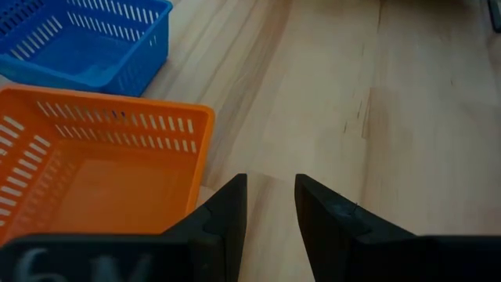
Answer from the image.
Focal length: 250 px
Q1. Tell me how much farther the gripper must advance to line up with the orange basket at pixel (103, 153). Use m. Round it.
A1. 0.10

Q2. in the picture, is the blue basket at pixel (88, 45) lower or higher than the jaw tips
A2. Higher

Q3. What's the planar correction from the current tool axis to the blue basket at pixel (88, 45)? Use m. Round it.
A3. 0.19 to the left / 0.06 up

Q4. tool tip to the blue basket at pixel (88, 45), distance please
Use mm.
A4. 284

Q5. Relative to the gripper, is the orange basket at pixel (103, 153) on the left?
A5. Yes

